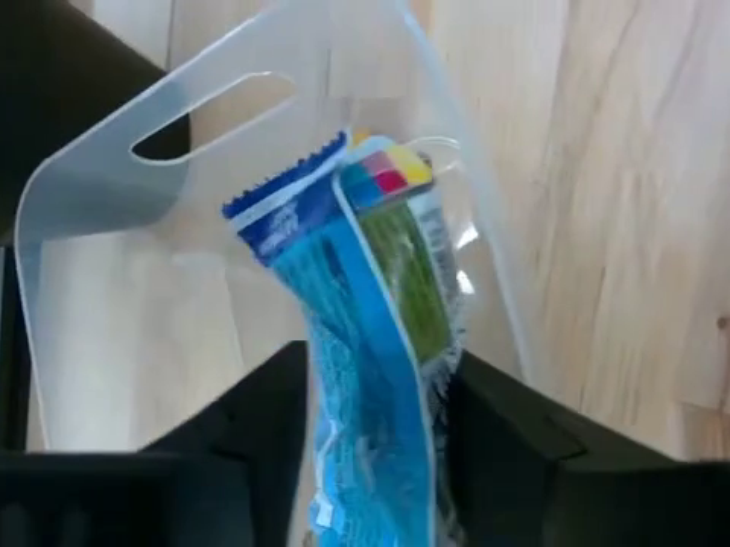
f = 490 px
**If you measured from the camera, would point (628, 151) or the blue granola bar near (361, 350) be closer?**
blue granola bar near (361, 350)

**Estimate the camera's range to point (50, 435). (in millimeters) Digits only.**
280

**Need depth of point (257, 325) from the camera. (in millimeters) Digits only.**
209

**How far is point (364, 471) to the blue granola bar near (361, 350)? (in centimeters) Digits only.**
2.5

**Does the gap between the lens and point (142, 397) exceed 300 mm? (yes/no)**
no

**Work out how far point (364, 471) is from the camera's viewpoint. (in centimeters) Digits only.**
9.6

